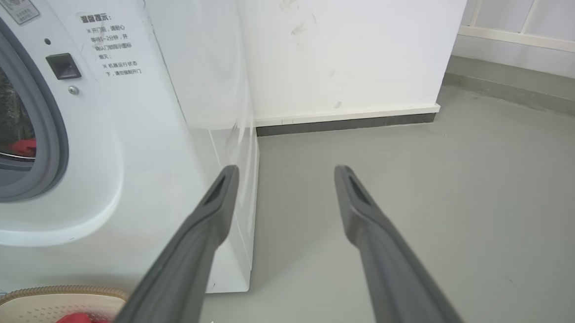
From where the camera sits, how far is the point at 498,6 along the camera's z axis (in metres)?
1.05

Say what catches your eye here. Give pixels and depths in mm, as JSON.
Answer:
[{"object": "white wall", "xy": [353, 48], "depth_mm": 754}]

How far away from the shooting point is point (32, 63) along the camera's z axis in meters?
0.20

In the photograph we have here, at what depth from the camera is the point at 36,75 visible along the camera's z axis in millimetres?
212

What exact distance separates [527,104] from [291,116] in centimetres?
99.0

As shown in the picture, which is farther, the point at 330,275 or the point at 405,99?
the point at 405,99

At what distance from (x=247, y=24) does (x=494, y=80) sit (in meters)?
1.09

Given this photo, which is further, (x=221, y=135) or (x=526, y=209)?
(x=526, y=209)

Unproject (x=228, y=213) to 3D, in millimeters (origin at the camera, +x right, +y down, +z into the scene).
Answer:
(-22, 20, 92)

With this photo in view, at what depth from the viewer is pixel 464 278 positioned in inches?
19.64

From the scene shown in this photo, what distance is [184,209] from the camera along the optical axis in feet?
1.02

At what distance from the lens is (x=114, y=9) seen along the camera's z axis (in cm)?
16.6

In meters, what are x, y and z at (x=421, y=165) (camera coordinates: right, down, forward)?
(0.416, 0.012, 0.762)

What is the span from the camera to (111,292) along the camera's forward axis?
377 mm

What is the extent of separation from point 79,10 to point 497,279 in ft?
2.48

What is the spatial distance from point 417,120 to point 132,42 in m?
0.96

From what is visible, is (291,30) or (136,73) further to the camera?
(291,30)

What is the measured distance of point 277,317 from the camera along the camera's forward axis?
47.3 cm
